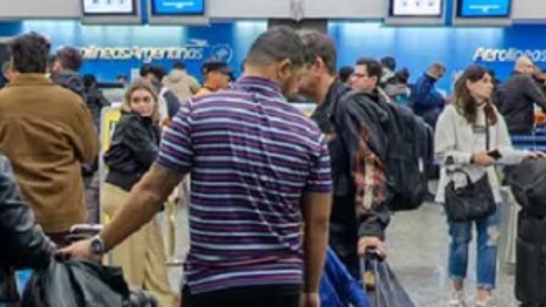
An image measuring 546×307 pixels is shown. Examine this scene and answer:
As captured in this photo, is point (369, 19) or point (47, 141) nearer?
point (47, 141)

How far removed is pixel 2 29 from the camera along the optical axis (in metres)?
13.4

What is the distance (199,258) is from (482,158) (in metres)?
3.25

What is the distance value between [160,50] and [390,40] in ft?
12.6

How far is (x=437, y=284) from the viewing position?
6.64m

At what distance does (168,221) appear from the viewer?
670cm

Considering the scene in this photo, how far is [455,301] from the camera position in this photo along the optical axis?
5.89 meters

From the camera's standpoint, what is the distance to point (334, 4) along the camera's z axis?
12761 mm

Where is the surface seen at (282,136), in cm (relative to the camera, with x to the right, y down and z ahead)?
(3, -5, 265)

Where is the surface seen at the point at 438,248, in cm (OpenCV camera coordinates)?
(163, 93, 805)

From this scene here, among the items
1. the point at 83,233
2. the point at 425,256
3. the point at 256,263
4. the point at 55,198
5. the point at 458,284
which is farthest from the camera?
the point at 425,256

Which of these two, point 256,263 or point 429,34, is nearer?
point 256,263

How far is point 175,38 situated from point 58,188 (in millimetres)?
10102

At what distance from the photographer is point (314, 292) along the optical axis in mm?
2934

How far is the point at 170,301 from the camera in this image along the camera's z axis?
554 centimetres

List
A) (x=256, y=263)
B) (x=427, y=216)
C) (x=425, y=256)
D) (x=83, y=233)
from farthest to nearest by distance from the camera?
(x=427, y=216) > (x=425, y=256) > (x=83, y=233) > (x=256, y=263)

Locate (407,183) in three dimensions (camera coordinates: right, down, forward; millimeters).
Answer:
(624, 141, 3832)

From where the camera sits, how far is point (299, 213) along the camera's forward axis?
277cm

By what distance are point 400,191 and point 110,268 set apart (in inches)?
59.6

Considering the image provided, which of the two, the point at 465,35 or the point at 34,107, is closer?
the point at 34,107

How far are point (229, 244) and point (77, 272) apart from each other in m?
0.53

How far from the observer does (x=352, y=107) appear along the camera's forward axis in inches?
141

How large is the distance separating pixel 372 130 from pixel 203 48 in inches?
407
